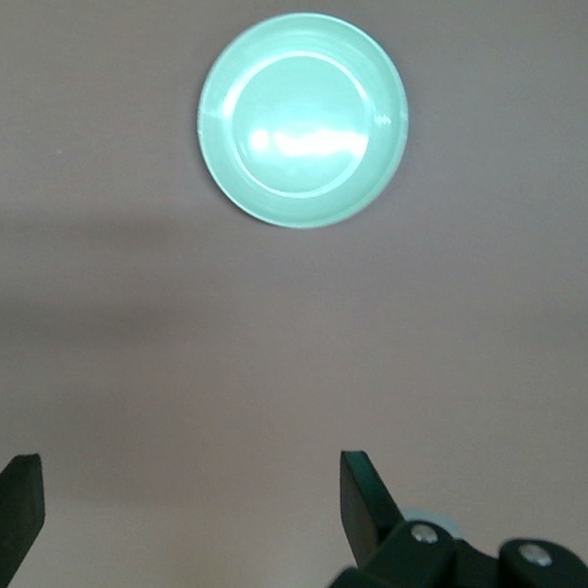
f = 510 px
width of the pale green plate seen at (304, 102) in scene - 19.8 cm
